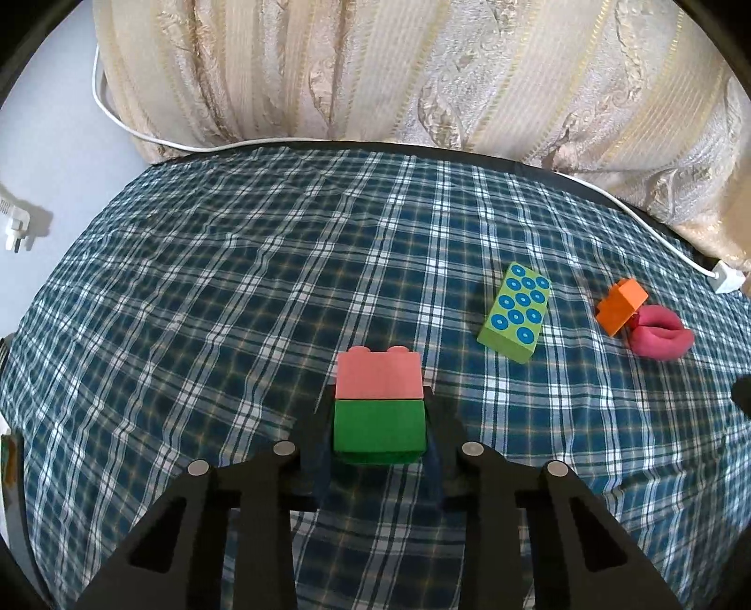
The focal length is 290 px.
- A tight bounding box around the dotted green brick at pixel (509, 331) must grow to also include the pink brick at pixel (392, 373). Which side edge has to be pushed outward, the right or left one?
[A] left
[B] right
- [A]
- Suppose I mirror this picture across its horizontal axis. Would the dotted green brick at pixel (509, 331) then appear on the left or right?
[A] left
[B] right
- [B]
